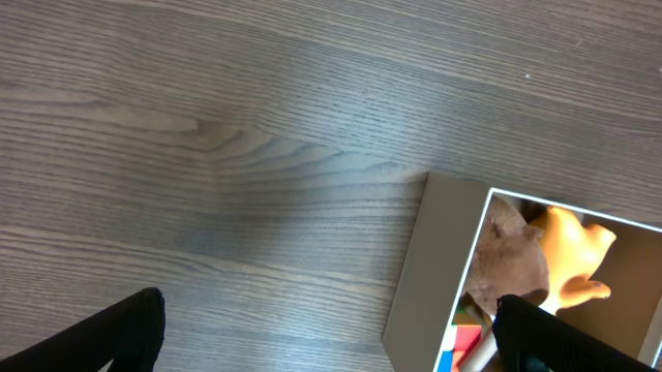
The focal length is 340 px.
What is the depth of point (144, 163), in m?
0.30
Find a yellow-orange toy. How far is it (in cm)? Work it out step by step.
Position in the image: (575, 246)
Opposite edges: (571, 212), (581, 302)
Apparent size = √((581 − 571)² + (302 − 212)²) = 91 px
Physical size ≈ 7.8 cm
Depth = focal length × physical size / apparent size = 340 × 7.8 / 91 = 29.1 cm
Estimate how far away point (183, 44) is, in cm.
28.6
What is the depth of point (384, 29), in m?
0.30
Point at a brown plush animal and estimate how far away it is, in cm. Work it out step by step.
Position in the image: (509, 272)
Opposite edges: (475, 250), (547, 271)
Apparent size = √((547 − 475)² + (271 − 250)²) = 75 px
Physical size ≈ 5.2 cm
Depth = focal length × physical size / apparent size = 340 × 5.2 / 75 = 23.6 cm
